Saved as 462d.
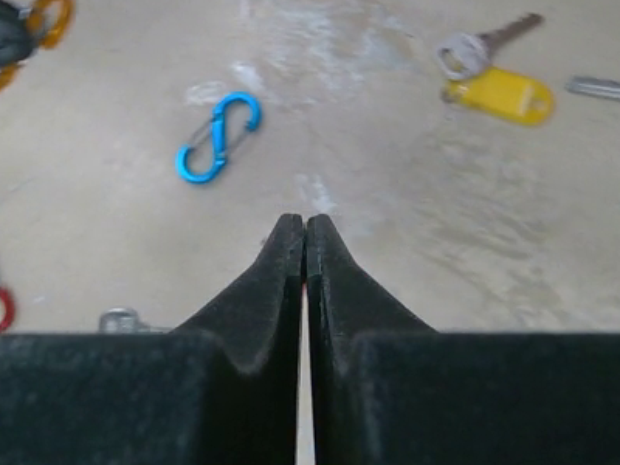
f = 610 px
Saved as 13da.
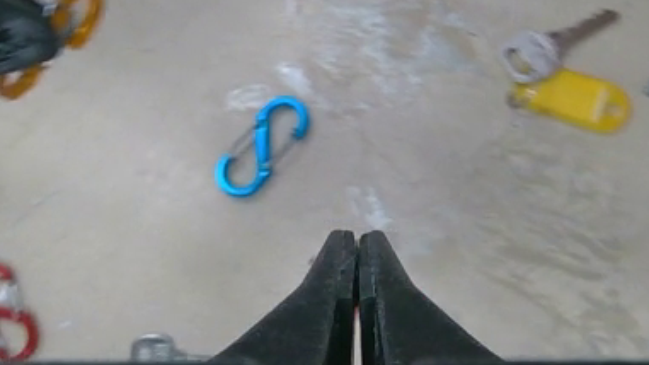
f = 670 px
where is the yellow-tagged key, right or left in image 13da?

right

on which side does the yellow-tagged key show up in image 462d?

right

